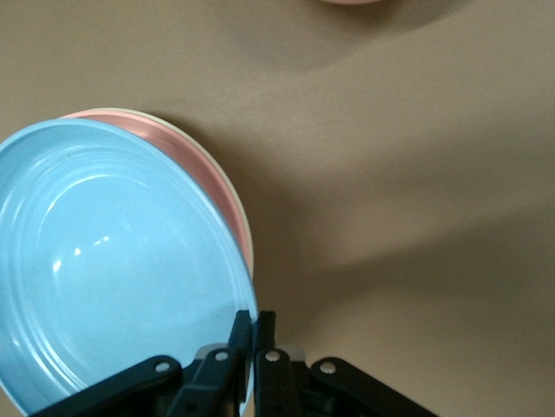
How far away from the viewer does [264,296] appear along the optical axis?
0.25 metres

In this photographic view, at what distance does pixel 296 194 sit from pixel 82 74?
0.19 metres

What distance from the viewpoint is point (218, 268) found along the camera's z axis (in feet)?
0.52

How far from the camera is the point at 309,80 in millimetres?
220

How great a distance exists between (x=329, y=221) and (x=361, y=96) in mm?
85

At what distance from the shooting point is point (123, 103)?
0.25 m

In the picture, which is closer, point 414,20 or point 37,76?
point 414,20

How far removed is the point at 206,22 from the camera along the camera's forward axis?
22.6 centimetres

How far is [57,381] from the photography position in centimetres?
17.7

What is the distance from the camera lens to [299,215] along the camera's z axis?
23.8cm

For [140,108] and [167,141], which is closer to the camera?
[167,141]

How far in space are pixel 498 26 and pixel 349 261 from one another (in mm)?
170

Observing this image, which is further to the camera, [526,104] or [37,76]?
[37,76]

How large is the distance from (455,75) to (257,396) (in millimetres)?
209

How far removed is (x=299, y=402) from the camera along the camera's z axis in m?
0.09

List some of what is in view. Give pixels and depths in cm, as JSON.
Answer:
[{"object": "pink plate", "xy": [205, 169], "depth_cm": 20.2}, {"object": "sky blue plate", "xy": [114, 261], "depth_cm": 17.0}, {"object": "beige plate", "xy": [236, 198], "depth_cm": 20.6}]

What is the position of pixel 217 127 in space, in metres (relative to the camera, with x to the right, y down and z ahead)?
(-0.044, -0.059, 0.239)

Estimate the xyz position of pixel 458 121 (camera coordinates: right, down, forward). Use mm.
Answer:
(112, -55, 208)
